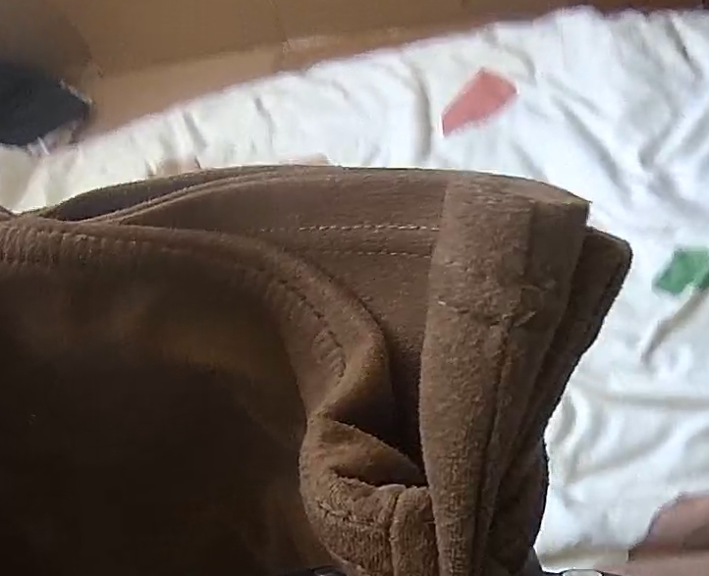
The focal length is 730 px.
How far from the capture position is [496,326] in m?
0.098

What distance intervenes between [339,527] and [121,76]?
929 millimetres

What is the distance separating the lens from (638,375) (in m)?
0.409

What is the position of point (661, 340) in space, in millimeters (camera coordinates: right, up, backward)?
(185, -30, -415)

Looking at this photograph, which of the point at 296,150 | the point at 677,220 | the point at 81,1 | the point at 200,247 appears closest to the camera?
the point at 200,247

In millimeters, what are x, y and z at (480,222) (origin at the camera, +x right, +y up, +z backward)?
(17, 9, -100)

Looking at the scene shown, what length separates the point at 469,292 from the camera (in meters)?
0.100

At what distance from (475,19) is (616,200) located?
299mm

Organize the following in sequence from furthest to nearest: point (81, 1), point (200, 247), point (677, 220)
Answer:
point (81, 1), point (677, 220), point (200, 247)

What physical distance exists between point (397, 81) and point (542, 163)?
0.179m

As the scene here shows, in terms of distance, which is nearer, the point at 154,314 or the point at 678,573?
the point at 154,314

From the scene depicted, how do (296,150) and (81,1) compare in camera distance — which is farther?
(81,1)

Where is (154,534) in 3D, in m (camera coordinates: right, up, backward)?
(-0.050, -0.058, -0.168)

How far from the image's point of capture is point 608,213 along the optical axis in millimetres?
487

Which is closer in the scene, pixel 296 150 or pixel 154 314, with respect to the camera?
pixel 154 314

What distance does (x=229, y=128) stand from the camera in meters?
0.700

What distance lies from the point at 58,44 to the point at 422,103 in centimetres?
57.5

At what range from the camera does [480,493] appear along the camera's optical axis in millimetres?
97

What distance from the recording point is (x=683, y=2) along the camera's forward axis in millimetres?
584

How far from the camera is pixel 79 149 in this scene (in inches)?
30.92

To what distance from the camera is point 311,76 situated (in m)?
0.704

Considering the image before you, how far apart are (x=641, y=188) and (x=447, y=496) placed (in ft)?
1.458

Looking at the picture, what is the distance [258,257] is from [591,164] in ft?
1.417
